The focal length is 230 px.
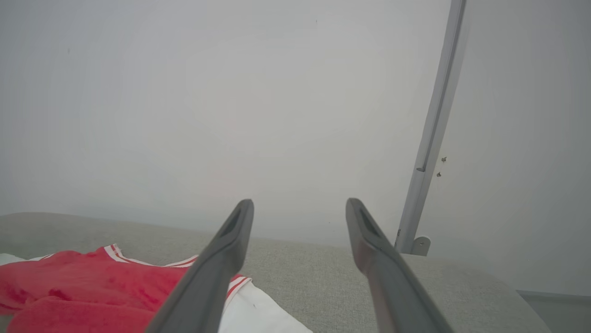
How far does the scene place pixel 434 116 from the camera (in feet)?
1.564

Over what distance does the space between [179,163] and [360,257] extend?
1.822 feet

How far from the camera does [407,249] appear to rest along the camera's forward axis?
58.8cm

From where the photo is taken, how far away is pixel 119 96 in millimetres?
503

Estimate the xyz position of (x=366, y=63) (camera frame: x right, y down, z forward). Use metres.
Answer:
(0.139, -0.195, 0.438)

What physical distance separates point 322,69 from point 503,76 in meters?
0.367

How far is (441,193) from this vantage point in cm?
54.6

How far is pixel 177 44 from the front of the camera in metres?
0.454

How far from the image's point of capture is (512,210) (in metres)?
0.545

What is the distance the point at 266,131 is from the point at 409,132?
30.6cm

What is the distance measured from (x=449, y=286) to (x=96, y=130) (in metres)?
0.782

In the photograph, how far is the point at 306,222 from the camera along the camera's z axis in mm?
575

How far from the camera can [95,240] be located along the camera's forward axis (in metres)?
0.405

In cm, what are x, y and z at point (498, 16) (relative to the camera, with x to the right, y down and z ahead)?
(38.7, -27.9, 41.2)

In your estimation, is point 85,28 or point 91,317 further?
point 85,28

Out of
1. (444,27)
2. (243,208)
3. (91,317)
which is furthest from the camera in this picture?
(444,27)

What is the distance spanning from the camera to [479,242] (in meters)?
0.584

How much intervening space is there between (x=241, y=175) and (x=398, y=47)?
0.422 m

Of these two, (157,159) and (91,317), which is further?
(157,159)

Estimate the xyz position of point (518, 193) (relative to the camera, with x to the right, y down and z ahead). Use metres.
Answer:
(0.536, 0.070, 0.529)

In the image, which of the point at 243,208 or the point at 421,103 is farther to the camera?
the point at 421,103

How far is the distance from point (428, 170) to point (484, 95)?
18.8 centimetres

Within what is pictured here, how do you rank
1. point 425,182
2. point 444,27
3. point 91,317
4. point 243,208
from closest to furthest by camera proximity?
point 243,208, point 91,317, point 444,27, point 425,182
